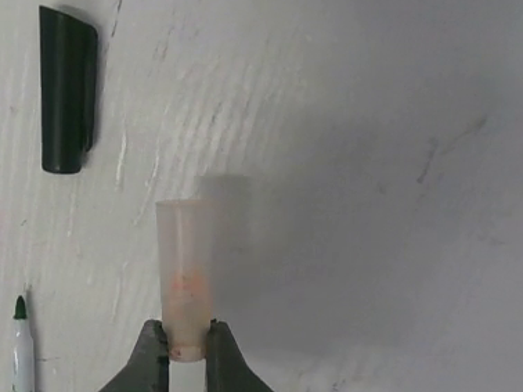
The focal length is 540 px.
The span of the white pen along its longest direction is 4 cm.
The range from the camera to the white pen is 14 cm.
